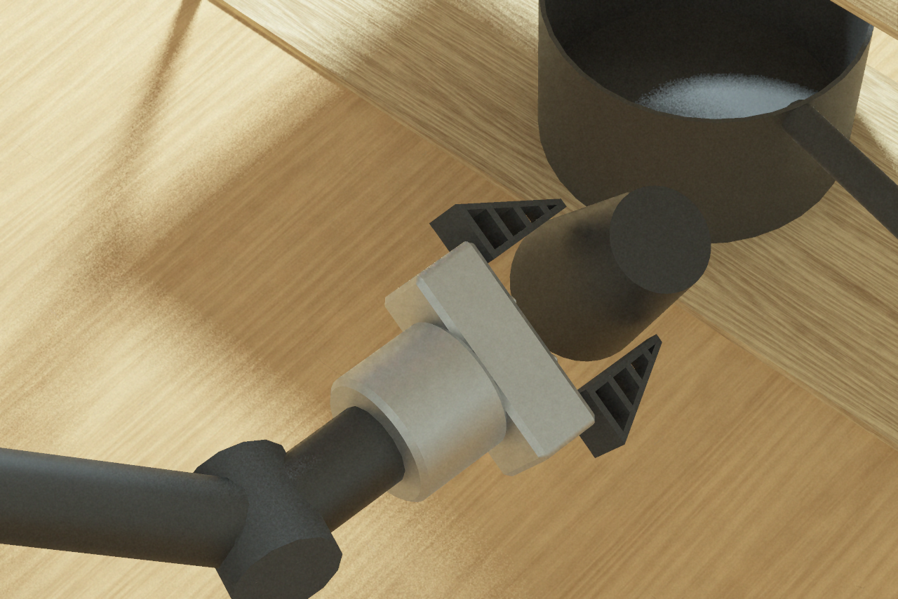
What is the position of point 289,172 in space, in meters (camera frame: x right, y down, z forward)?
(-0.098, -0.078, 1.833)

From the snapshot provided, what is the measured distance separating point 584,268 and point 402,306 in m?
0.089

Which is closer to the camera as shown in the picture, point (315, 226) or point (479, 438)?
point (479, 438)

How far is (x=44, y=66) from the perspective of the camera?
6.184 feet

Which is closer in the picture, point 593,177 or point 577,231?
point 577,231

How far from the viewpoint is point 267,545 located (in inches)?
52.10

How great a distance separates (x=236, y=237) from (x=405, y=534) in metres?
0.237

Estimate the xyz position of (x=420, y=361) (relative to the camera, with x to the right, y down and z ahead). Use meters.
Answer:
(-0.013, 0.029, 1.377)

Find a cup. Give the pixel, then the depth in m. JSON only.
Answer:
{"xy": [609, 270], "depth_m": 1.410}

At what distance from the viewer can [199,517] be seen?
4.332 feet

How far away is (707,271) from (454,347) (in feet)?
1.406

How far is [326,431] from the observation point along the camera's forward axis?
4.504 feet

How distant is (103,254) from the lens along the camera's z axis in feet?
5.882

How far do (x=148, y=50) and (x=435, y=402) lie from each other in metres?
0.595

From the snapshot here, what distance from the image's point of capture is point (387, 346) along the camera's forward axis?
139.5 centimetres

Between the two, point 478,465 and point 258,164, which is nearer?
point 478,465

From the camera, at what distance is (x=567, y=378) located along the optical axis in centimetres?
140.7

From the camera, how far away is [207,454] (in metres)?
1.705
